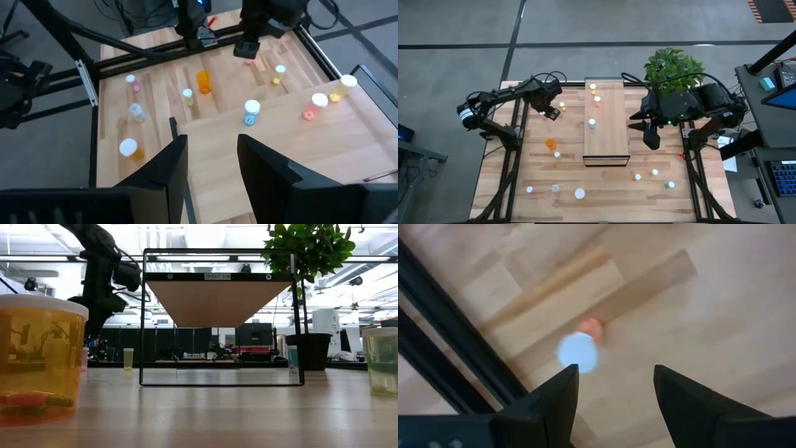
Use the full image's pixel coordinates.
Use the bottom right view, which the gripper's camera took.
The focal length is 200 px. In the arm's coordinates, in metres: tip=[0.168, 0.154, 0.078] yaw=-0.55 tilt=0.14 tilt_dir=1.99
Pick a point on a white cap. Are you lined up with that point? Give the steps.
White cap: pixel (579, 350)
Going straight down, the gripper lands at: (620, 334)
Error right in the image ≈ -0.026 m
Error up in the image ≈ 0.005 m (measured parallel to the ground, though from here the point appears below the landing spot)
Image right, in the arm's axes = (cos(yaw), sin(yaw)) = (cos(-0.55), sin(-0.55)) = (0.853, -0.523)
Image up, in the arm's axes = (-sin(yaw), cos(yaw)) = (0.523, 0.853)
Move = error right × image right + error up × image up = -0.026 × (0.853, -0.523) + 0.005 × (0.523, 0.853) = (-0.020, 0.018) m
New position = tip + move = (0.168, 0.154) + (-0.020, 0.018) = (0.148, 0.172) m
Length of the move = √((-0.020)² + 0.018²) = 0.027 m
Lined up (within 0.02 m)? 0.027 ≥ 0.02, so no
